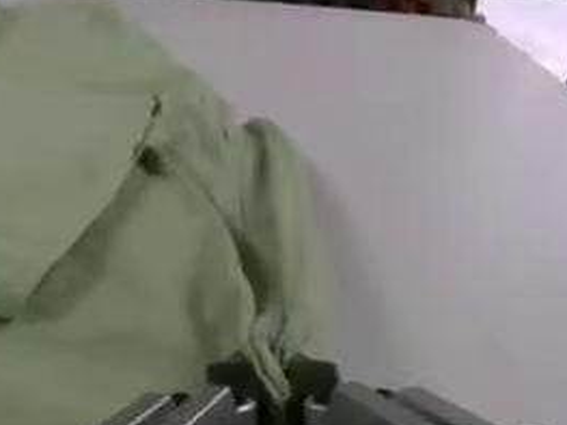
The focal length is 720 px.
Input: depth from camera for pixel (330,128)
Measure in millimetres.
Output: 448
Input: Is it pixel (18,182) or pixel (313,128) that's farther from the camera?
Output: pixel (313,128)
Input: Less than 200 millimeters between the lens and pixel (522,363)? Return a boolean.
Output: False
Input: depth from camera for pixel (162,44)
Measure in millimetres.
Output: 516
